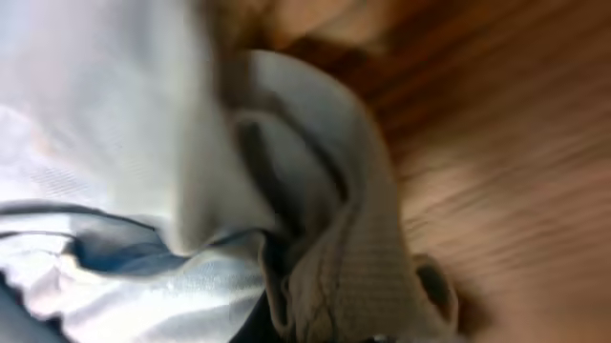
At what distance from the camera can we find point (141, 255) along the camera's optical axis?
0.142 meters

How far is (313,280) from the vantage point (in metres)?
0.076

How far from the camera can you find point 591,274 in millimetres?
85

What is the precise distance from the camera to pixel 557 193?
7.7 cm

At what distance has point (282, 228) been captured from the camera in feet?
0.356

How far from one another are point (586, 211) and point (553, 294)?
31 millimetres

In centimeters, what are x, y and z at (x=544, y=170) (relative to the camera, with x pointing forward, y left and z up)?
(7.5, -5.9, 0.0)

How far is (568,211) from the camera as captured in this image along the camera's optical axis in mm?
79

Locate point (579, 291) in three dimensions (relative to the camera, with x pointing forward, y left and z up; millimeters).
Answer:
(89, -80, -35)

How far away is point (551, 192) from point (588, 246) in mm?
20

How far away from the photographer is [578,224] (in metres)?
0.079

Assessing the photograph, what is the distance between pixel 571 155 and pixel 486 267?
4.0 cm

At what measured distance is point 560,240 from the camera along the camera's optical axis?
0.272ft

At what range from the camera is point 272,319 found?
0.061 metres

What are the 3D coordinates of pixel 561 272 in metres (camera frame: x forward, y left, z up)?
(0.087, -0.074, -0.029)
